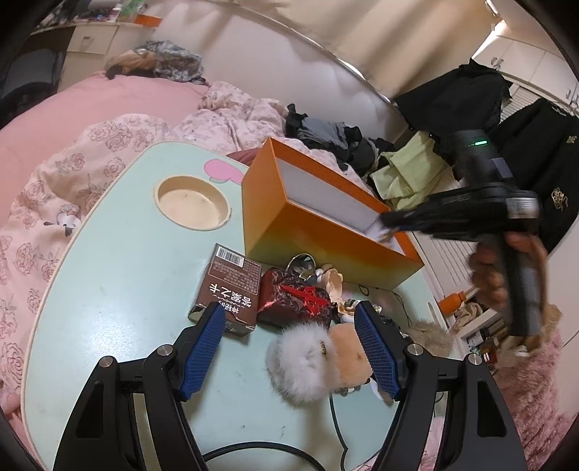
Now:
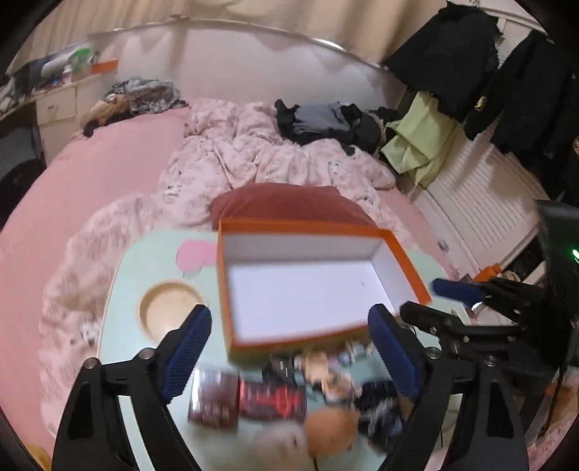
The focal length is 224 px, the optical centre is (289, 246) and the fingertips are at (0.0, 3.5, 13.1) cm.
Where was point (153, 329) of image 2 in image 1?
[166, 212]
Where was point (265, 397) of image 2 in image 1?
[293, 288]
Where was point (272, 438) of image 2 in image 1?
[298, 340]
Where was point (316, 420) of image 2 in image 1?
[342, 332]
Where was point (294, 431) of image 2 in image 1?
[321, 336]
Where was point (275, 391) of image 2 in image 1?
[303, 287]
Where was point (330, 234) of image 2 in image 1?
[346, 193]
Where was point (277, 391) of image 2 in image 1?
[304, 287]
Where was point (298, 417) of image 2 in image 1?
[325, 323]
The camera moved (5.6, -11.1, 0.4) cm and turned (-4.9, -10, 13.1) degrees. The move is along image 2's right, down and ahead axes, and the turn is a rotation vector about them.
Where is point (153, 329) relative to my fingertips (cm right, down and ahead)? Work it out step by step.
Match in image 1: (166, 212)
Lens distortion: too large to triangulate
Depth by eye: about 18.8 cm
Right of the camera: about -14.1 cm
Down from the camera: about 8.6 cm
From the fingertips = (right, down, depth) - fingertips = (-14.1, 8.6, 18.8) - (0.0, 3.5, 13.1) = (-14.1, 5.1, 5.7) cm
Would the fingertips close on that exact spot? no
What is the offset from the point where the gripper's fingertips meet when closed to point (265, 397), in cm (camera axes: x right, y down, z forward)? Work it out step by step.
Match in image 1: (293, 288)
Lens distortion: too large to triangulate
Depth by eye: about 15.4 cm
Right of the camera: about -2.0 cm
Down from the camera: about 12.5 cm
From the fingertips = (right, down, depth) - fingertips = (-2.0, 12.5, 15.4) - (0.0, 3.5, 13.1) = (-2.0, 9.0, 2.3) cm
Would the fingertips close on that exact spot? no
